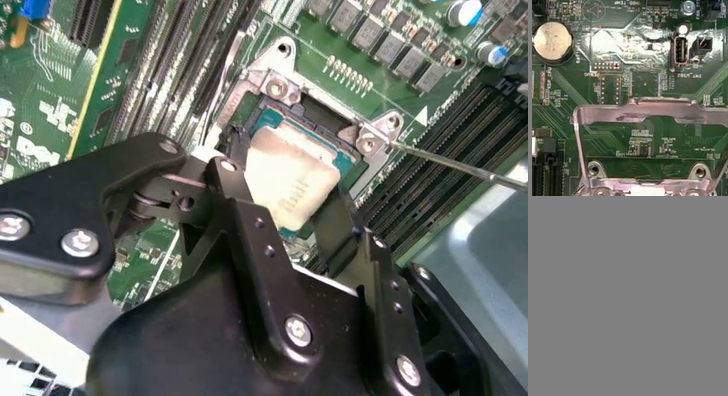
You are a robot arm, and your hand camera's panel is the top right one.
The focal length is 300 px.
the spot at [704, 127] distance from viewpoint:
6.3 inches
depth of the spot at [630, 135]:
6.3 inches
the spot at [705, 94] / the spot at [657, 139] distance:
1.4 inches
the spot at [657, 139] z-depth:
6.3 inches
depth reading for the spot at [536, 84]:
6.4 inches
real distance the spot at [690, 170] to the spot at [630, 135]:
1.5 inches
line length the spot at [536, 84] to the spot at [704, 127]:
3.6 inches
the spot at [705, 94] range from camera:
6.4 inches
